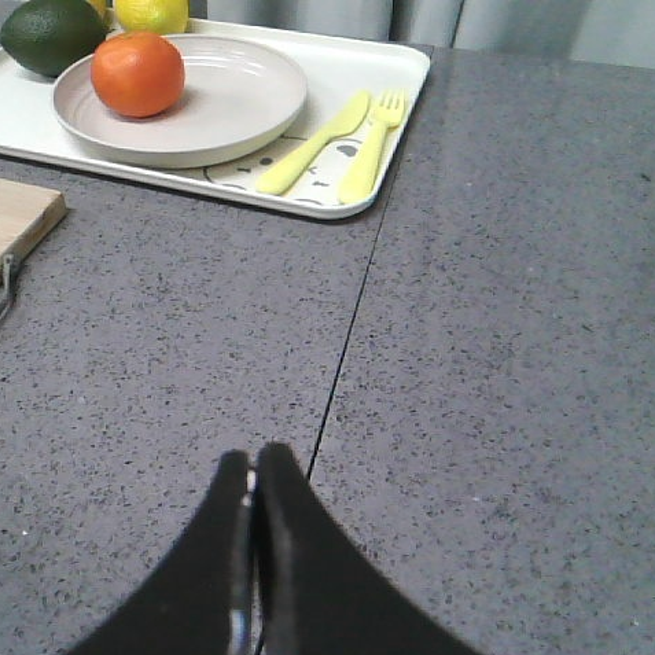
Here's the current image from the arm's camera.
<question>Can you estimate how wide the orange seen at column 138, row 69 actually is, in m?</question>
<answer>Around 0.070 m across.</answer>
